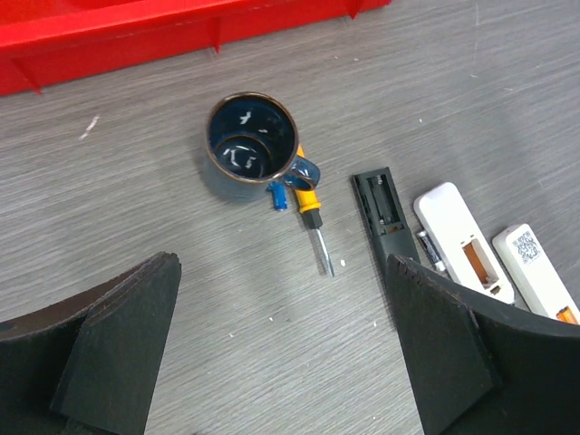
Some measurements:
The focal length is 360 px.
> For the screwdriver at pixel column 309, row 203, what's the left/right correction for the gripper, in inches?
right: 0.8 inches
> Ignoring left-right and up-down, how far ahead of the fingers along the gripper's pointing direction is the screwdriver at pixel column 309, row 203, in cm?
12.3 centimeters
